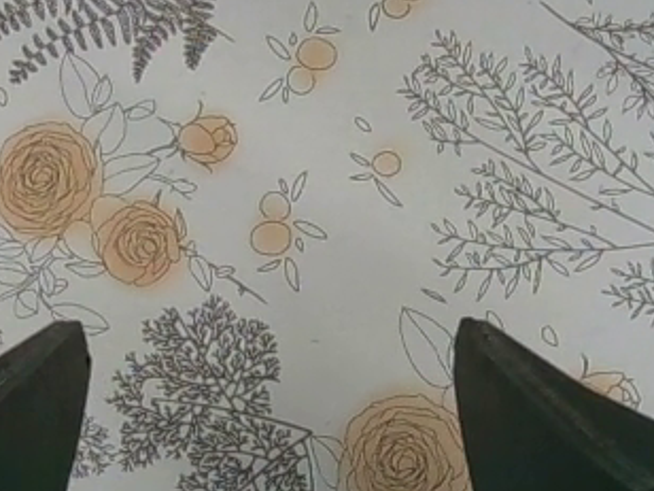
the surface at x=73, y=56 camera distance (cm)	28
the surface at x=584, y=334 distance from viewpoint (cm)	24
the surface at x=85, y=194 distance from viewpoint (cm)	27
camera depth of the surface at x=198, y=341 (cm)	25
the surface at x=200, y=462 depth (cm)	25
viewer distance to the surface at x=266, y=364 (cm)	25
d(the surface at x=266, y=364, the surface at x=85, y=194) (cm)	8
depth at the surface at x=24, y=103 (cm)	28
